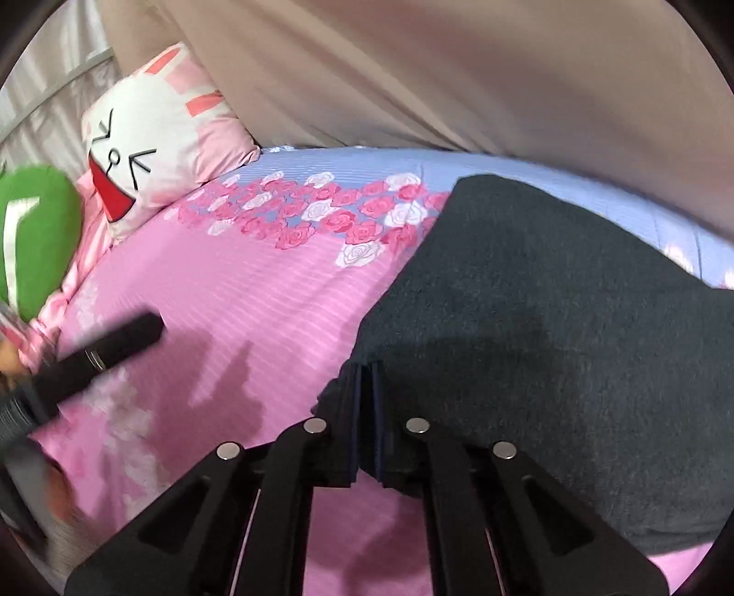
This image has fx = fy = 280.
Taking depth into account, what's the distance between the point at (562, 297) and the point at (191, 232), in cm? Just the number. 36.5
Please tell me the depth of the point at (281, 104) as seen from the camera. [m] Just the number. 0.356
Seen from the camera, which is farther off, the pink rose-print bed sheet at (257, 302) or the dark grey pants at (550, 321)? pink rose-print bed sheet
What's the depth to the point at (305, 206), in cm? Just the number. 23.4
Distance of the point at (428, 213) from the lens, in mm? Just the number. 177
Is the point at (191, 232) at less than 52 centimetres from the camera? Yes.
